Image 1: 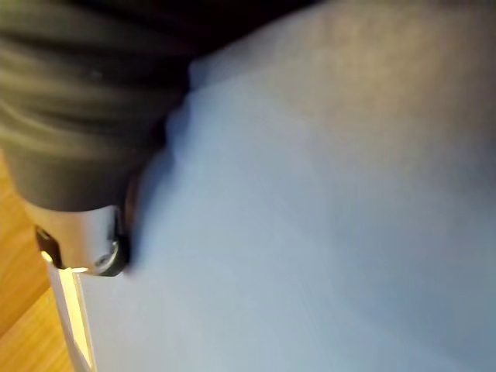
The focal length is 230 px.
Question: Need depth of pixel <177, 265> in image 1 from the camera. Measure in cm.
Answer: 10.7

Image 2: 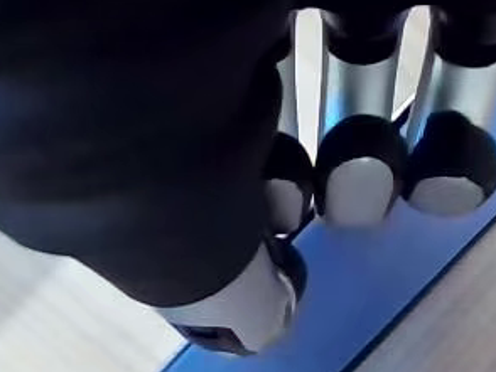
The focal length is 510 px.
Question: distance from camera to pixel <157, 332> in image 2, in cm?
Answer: 36.8

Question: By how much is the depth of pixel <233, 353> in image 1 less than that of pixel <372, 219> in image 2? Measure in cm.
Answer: 2.6

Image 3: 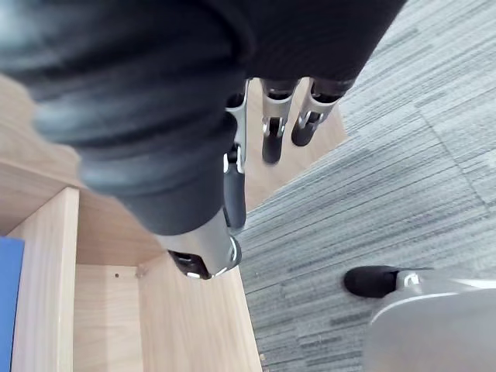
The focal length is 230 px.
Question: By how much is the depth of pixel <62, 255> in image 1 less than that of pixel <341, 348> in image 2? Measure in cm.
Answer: 4.3

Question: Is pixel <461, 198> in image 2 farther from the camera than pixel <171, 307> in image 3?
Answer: no

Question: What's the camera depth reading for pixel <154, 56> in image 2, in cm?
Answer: 6.0

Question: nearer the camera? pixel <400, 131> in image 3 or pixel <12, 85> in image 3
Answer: pixel <12, 85> in image 3

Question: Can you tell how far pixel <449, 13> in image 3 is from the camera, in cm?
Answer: 58.8

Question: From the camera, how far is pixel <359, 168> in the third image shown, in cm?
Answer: 61.2

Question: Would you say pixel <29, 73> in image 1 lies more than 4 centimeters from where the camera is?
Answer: yes

